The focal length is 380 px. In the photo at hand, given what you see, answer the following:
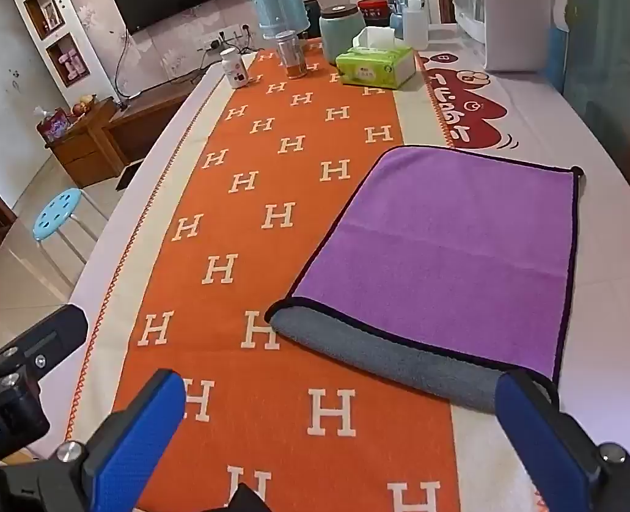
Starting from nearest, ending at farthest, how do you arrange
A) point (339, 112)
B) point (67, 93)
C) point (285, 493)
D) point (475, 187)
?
point (285, 493), point (475, 187), point (339, 112), point (67, 93)

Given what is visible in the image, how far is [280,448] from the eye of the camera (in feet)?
1.01

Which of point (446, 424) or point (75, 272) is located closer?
point (446, 424)

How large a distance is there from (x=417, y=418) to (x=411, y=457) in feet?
0.12

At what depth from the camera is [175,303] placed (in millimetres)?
452

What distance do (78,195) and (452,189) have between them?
155.6 cm

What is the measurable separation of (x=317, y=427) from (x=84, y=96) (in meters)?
3.00

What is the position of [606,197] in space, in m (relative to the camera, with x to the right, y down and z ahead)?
(0.389, -0.082, 0.385)

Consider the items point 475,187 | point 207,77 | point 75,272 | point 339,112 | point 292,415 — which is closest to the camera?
point 292,415

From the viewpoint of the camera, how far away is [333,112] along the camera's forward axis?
657 mm

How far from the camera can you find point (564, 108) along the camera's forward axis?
52.7cm

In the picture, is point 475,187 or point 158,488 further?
point 475,187

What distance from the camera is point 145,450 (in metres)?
0.09

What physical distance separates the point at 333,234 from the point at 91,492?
15.84 inches

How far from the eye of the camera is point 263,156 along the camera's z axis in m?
0.61

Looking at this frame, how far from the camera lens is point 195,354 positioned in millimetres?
396

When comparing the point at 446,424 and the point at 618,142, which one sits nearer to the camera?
the point at 446,424

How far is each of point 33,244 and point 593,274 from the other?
3.09 meters

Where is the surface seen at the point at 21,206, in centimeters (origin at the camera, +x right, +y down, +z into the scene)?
(-284.5, -48.5, 276.7)

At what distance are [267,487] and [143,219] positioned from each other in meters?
0.48

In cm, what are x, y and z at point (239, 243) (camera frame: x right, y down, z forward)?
(-10.0, -1.7, 49.0)

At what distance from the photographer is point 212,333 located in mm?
408

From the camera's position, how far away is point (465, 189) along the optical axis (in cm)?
44.4
